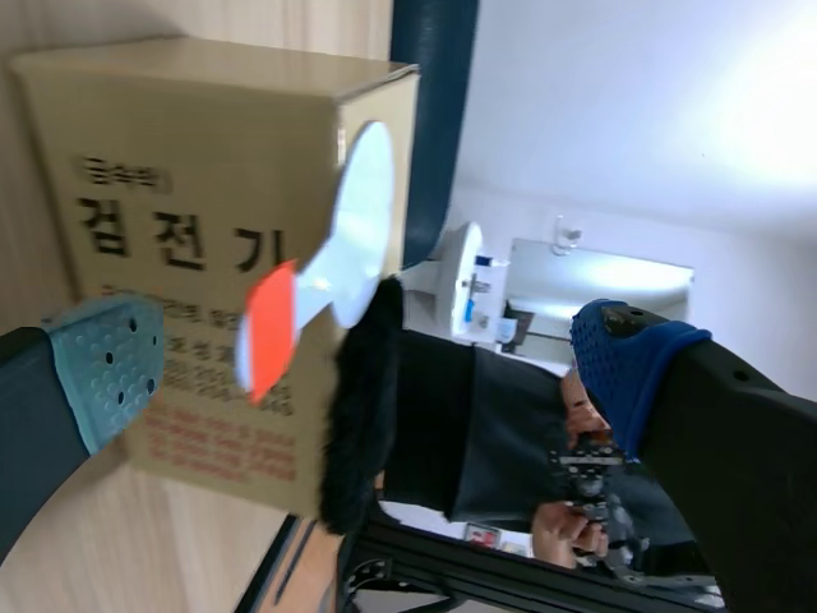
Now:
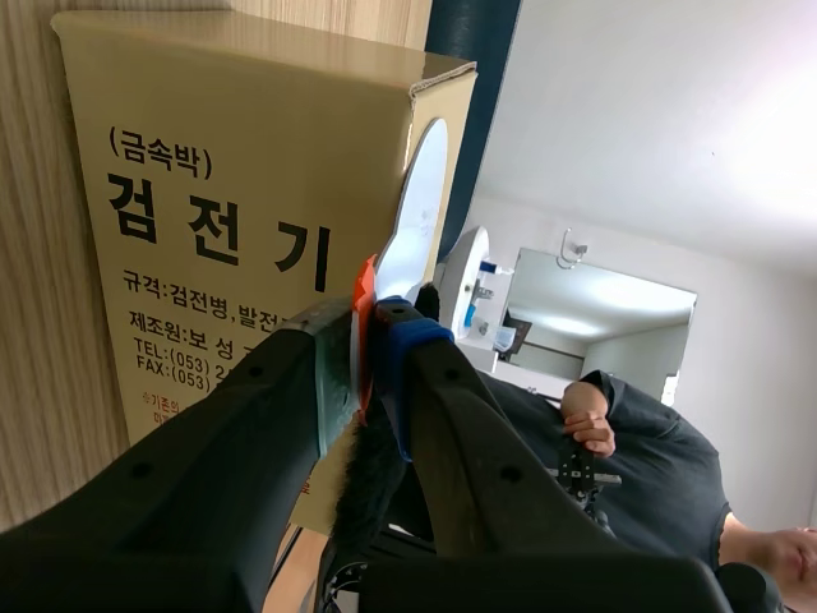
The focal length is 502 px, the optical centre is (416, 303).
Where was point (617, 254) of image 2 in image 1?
[611, 237]
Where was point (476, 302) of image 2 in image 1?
[475, 296]
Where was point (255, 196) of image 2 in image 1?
[211, 206]
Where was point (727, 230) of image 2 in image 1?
[717, 204]
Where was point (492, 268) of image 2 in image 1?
[487, 262]
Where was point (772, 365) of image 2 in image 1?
[775, 334]
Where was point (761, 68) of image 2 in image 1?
[734, 40]
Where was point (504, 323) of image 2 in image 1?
[505, 315]
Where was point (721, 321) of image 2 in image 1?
[720, 294]
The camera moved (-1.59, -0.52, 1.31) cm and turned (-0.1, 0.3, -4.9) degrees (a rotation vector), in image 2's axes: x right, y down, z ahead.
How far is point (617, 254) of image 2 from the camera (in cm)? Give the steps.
Same point in image 1: (611, 237)
Lens distortion: small
Without the rotation = (611, 237) rotated by (0.1, -0.3, 4.9) degrees = (613, 253)
Disparity in x = 613 - 617 = -4 px, too small to triangulate
Estimated depth ≈ 268.8 cm
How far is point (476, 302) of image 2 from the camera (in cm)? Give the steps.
Same point in image 1: (475, 296)
Lens distortion: small
Without the rotation = (475, 296) rotated by (0.1, -0.3, 4.9) degrees = (473, 300)
Disparity in x = 473 - 476 = -3 px, too small to triangulate
Estimated depth ≈ 278.4 cm
